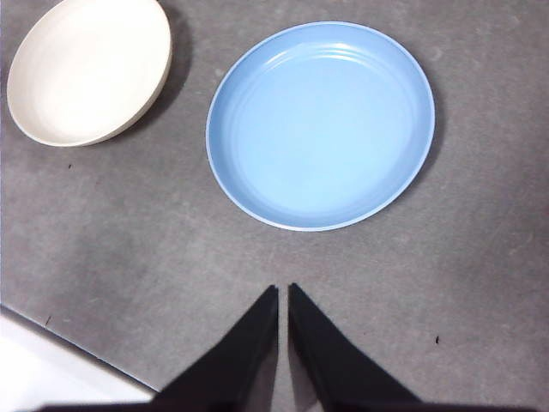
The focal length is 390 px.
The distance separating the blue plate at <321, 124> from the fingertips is 26.2 centimetres.
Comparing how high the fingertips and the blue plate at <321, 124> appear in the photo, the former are lower.
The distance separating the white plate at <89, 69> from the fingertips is 43.3 centimetres.
